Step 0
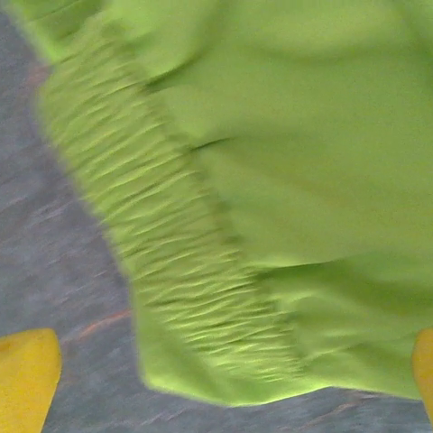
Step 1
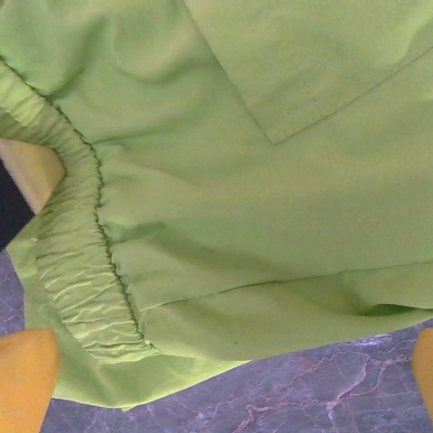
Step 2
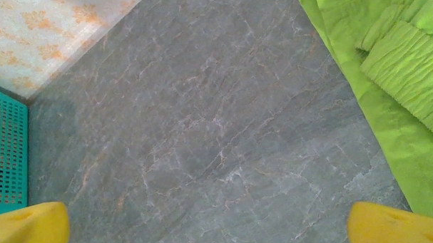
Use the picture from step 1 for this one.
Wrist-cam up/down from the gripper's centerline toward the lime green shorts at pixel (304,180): Up
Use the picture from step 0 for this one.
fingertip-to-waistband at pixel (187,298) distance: 4.9 cm
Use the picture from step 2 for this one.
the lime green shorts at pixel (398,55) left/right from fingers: 14.2 cm right
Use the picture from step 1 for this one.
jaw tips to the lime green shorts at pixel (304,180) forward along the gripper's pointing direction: 8.2 cm
